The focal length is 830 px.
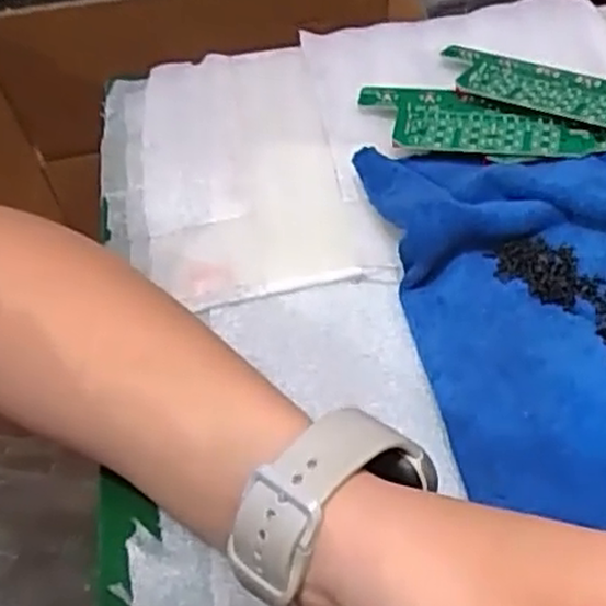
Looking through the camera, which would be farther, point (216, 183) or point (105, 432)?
point (216, 183)

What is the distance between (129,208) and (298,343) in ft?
0.386

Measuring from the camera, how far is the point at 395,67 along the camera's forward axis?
44.5 cm

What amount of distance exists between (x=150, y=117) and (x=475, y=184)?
0.589ft

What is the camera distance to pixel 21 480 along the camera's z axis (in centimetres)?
74.0

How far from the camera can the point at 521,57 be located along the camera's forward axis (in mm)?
437

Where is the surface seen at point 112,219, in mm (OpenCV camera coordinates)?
(-91, -41, 414)

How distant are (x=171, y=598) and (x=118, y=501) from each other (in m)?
0.044

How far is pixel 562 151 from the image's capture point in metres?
0.380

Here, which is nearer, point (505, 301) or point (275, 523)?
point (275, 523)

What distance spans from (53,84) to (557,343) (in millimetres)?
904

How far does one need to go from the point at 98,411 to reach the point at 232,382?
4.7 centimetres

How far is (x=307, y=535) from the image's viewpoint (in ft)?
0.710

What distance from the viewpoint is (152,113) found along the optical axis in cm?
44.9

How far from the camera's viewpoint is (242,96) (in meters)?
0.444

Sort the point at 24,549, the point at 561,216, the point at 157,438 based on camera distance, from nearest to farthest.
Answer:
the point at 157,438, the point at 561,216, the point at 24,549

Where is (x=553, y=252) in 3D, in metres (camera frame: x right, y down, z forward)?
(0.110, -0.022, 0.354)

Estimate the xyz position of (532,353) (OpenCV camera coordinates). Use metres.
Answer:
(0.091, 0.020, 0.326)

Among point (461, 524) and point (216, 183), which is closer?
point (461, 524)

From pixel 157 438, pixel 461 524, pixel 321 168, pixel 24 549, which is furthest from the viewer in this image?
pixel 24 549

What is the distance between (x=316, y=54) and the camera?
458 mm

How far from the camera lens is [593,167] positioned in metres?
0.368

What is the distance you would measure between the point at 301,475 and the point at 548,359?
0.139 meters
